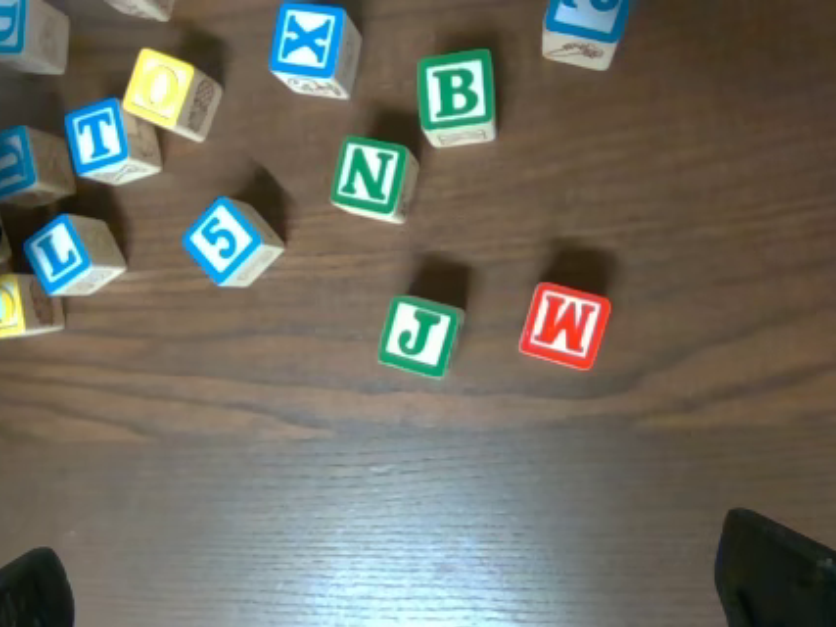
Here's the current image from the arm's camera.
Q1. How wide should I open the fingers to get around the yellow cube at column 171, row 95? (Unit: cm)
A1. Best guess: 4.0 cm.

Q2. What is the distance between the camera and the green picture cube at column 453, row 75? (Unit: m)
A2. Close to 0.260 m.

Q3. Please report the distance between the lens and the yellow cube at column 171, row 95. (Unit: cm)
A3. Close to 28.9 cm.

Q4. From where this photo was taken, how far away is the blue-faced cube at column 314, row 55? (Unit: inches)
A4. The blue-faced cube at column 314, row 55 sits about 10.7 in away.

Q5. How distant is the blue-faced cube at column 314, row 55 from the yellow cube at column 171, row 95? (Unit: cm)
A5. 7.0 cm

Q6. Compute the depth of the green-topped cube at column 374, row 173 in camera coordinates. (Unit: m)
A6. The green-topped cube at column 374, row 173 sits about 0.270 m away.

